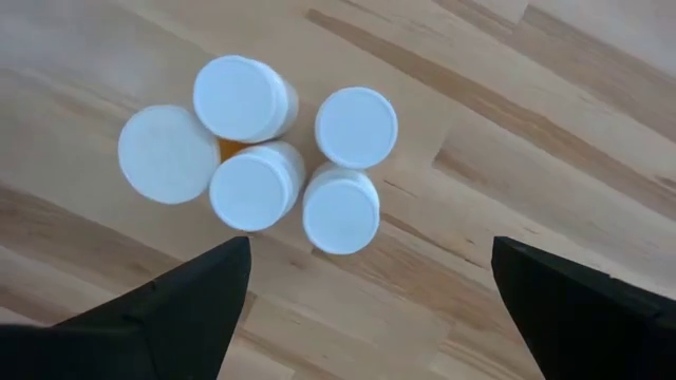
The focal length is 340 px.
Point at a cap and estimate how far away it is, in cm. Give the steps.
Location: (167, 146)
Endpoints: (130, 118), (202, 190)
Span in pixels = sqrt((202 - 130)^2 + (190 - 118)^2) = 102 px
Physical span ≈ 4.5 cm
Depth = focal length * physical span / span in pixels = 340 * 4.5 / 102 = 15.0 cm
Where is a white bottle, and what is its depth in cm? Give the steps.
Location: (245, 99)
Endpoints: (233, 140), (256, 62)
Span in pixels = sqrt((256 - 233)^2 + (140 - 62)^2) = 81 px
Physical span ≈ 3.5 cm
Depth = focal length * physical span / span in pixels = 340 * 3.5 / 81 = 14.7 cm
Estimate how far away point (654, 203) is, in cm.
23.6
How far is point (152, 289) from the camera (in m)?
0.071
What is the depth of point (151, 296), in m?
0.068
